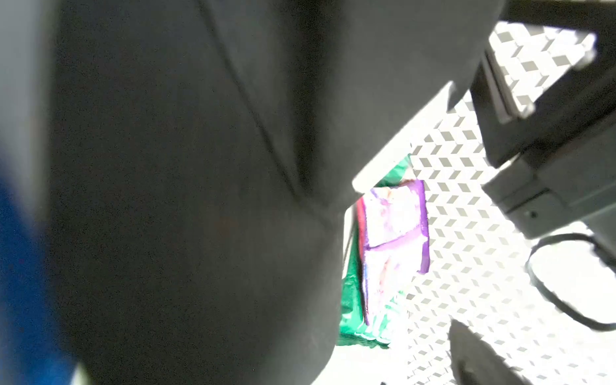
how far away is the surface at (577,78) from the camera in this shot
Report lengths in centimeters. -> 8.1
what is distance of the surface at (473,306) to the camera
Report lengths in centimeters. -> 44.0
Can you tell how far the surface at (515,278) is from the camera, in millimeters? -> 392
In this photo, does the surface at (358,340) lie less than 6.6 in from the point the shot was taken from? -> no
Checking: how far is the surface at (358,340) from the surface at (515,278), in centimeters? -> 36.4
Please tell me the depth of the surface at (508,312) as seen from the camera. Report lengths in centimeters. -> 40.9
